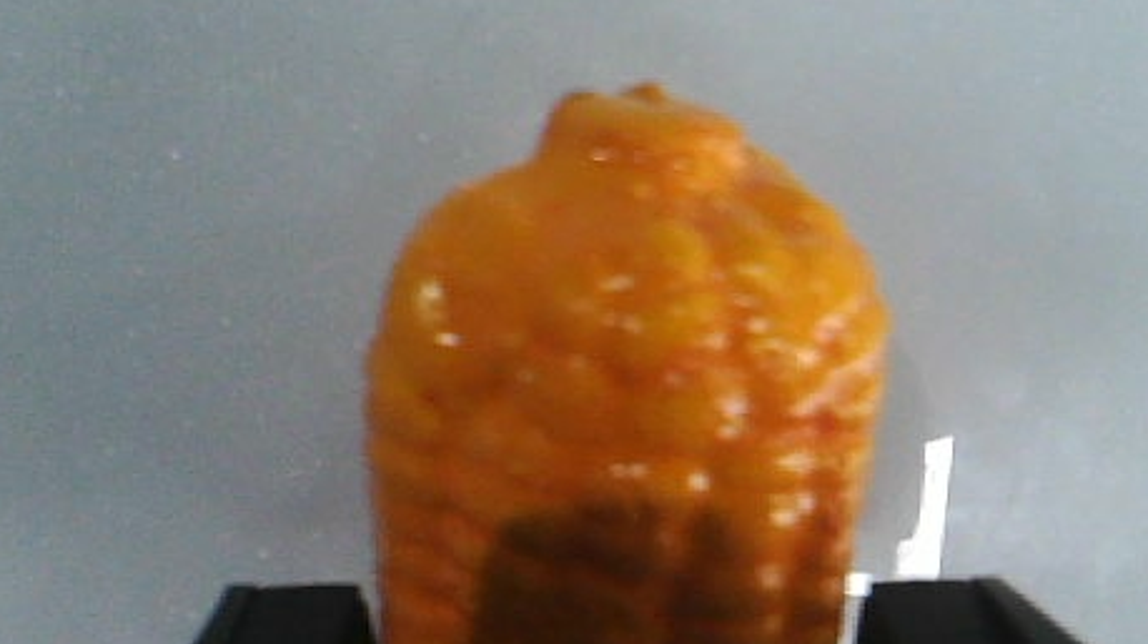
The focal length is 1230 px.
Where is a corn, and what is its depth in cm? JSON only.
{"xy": [625, 372], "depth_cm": 8.8}
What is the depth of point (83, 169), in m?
0.131
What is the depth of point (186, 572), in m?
0.143
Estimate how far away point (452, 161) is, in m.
0.131
